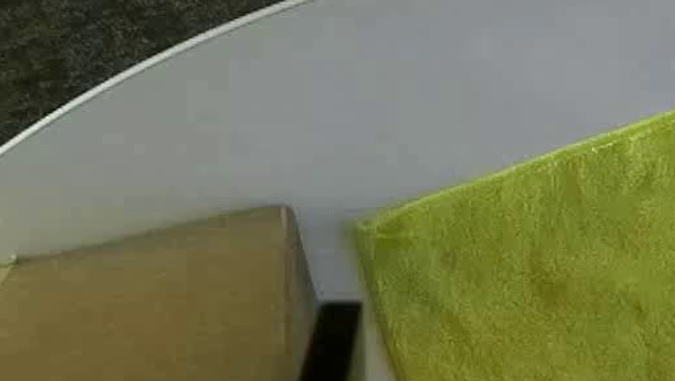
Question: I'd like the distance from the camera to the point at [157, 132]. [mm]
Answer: 544 mm

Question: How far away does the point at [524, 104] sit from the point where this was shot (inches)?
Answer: 21.4 in

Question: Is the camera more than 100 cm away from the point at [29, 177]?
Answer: nope

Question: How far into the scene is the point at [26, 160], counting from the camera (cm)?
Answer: 54.7 cm

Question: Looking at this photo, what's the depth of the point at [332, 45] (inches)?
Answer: 20.9 in

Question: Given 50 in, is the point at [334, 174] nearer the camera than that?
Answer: yep

